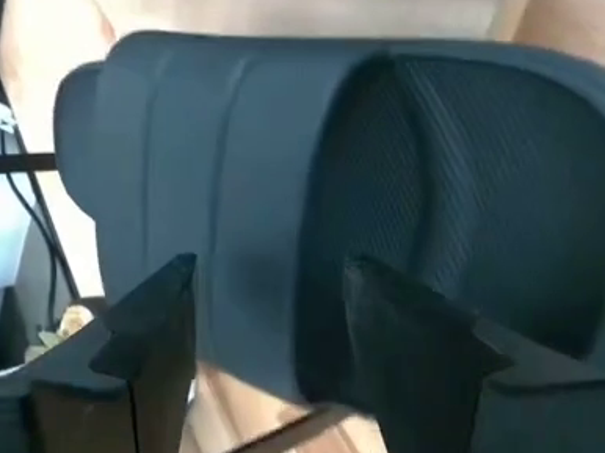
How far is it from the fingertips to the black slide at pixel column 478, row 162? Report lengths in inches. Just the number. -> 1.9
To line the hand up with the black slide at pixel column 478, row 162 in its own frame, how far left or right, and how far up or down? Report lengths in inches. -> right by 1.7; up by 0.9
